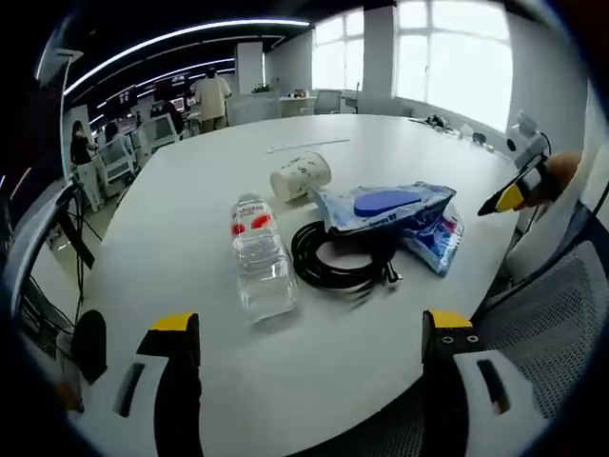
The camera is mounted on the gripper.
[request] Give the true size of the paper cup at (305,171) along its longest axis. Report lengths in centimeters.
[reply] Approximately 9.6 centimeters.
